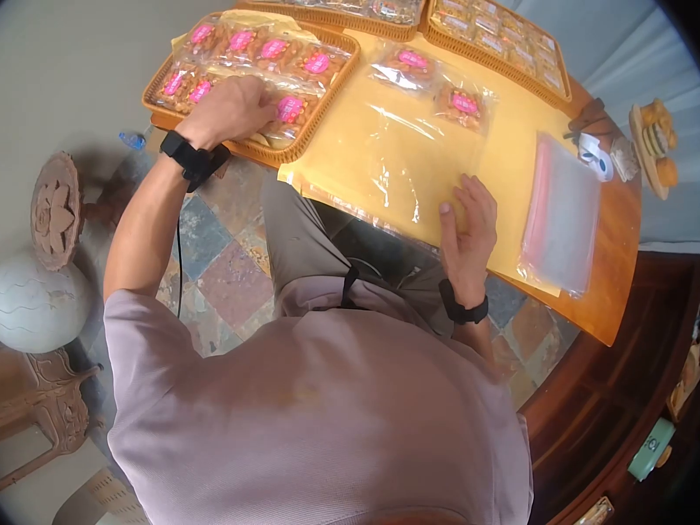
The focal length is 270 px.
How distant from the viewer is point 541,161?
37.3 centimetres

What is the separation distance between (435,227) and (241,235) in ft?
3.079

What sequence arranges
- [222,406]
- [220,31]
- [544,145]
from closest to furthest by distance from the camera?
[222,406], [220,31], [544,145]

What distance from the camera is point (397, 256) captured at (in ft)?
3.635

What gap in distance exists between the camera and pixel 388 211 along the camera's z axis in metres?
0.380

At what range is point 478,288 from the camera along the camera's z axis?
35.7 cm

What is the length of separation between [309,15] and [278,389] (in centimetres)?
59.0

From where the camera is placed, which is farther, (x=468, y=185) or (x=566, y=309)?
(x=566, y=309)

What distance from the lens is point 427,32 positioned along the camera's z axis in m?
0.340

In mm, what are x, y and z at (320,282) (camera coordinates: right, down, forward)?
(-58, 40, 534)

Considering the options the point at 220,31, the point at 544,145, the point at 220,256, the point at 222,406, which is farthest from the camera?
the point at 220,256

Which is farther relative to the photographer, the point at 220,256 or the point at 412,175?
the point at 220,256

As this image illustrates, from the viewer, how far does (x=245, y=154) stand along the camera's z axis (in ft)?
1.206

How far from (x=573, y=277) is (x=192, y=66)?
816 millimetres

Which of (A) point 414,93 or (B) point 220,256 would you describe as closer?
(A) point 414,93

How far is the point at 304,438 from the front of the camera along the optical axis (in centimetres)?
16.8

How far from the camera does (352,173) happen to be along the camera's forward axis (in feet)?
1.224

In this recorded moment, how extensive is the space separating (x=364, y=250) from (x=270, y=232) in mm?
587

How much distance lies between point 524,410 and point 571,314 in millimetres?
1241

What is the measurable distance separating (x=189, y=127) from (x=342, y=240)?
3.047ft

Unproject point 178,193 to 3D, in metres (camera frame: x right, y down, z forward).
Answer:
(-0.173, -0.070, 0.226)

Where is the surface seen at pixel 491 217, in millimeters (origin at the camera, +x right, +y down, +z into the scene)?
(197, -61, 332)

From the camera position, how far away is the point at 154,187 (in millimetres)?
204
